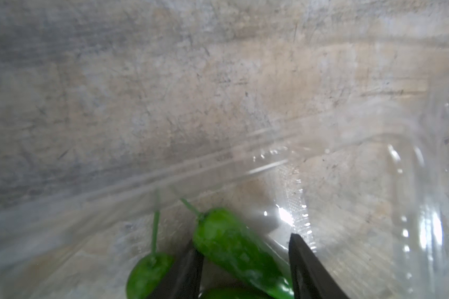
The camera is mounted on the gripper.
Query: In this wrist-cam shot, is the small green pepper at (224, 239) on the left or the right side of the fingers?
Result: To grasp the small green pepper at (224, 239), the jaws have to slide left.
